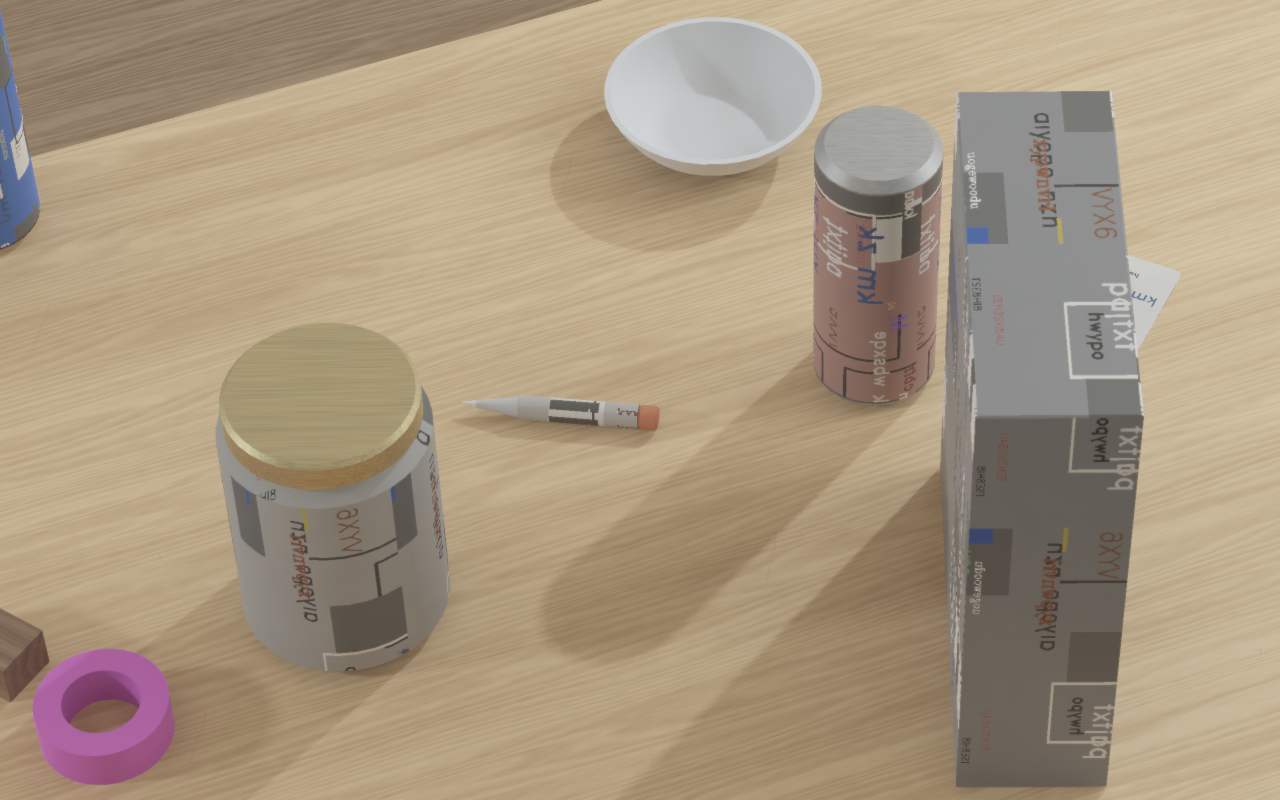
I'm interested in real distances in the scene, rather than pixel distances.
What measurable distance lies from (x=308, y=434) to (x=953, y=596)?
0.863 feet

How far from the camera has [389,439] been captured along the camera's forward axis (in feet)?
4.732

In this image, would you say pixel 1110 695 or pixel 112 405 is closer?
pixel 1110 695

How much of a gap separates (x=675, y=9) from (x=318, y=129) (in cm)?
18.5

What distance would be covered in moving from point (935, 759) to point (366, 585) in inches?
9.30

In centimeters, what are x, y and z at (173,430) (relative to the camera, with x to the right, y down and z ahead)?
(-20.2, 1.3, 162.0)

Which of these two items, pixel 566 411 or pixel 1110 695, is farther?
pixel 566 411

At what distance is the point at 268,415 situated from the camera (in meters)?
1.452

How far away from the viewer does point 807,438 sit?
160.6 centimetres

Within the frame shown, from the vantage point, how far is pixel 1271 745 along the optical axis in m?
1.486

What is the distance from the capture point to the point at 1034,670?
1.421 meters

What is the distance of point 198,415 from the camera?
1.625 m

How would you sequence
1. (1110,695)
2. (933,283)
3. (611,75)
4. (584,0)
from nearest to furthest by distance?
(1110,695), (933,283), (611,75), (584,0)

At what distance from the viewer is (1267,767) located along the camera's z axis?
1479 mm

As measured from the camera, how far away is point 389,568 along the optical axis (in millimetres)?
1483

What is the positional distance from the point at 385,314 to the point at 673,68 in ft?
0.636

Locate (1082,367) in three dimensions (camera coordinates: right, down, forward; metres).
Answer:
(0.158, -0.012, 1.333)

